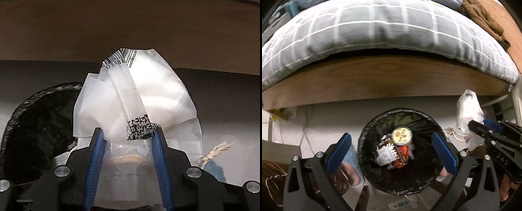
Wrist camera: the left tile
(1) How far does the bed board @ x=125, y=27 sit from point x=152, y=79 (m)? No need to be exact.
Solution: 0.13
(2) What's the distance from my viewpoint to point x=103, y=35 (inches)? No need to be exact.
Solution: 10
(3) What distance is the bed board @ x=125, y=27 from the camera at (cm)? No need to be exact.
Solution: 23
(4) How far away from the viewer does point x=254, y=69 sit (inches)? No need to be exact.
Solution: 12
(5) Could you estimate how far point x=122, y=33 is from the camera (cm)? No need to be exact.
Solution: 24
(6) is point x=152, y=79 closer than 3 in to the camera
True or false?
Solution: False.
